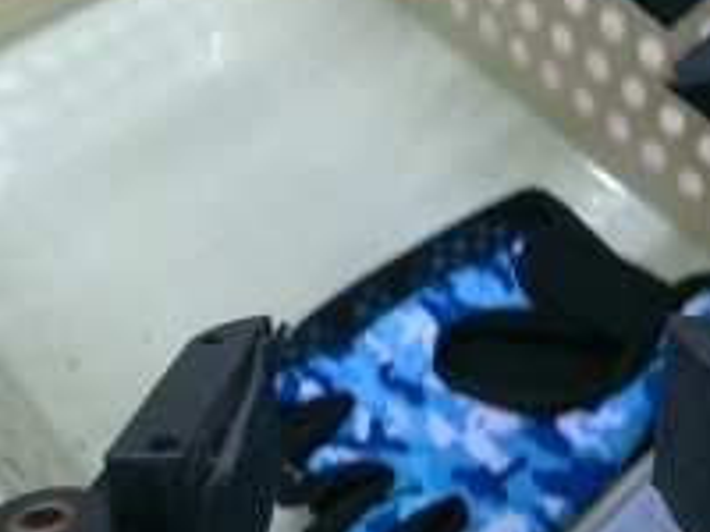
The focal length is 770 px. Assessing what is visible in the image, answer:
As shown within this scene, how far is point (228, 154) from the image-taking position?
0.275 metres

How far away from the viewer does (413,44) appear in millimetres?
299

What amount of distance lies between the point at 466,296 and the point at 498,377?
0.098 ft

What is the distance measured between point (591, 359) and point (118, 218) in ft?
0.521

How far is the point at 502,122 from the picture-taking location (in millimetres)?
278

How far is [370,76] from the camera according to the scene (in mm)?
292

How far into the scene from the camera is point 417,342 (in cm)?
20.8

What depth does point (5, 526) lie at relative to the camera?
0.217ft

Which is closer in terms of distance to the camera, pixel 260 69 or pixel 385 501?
pixel 385 501

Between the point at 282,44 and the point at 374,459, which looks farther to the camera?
the point at 282,44

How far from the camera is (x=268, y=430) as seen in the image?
3.71 inches

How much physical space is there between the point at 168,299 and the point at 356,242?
62 millimetres

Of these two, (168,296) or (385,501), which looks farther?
(168,296)

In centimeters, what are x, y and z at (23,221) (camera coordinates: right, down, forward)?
(-10.8, -1.4, 26.2)

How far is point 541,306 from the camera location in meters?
0.207

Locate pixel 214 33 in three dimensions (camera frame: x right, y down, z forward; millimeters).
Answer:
(-53, -89, 305)

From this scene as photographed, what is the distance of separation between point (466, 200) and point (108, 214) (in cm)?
11.9

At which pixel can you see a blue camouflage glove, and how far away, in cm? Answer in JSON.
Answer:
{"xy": [491, 406], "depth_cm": 18.4}
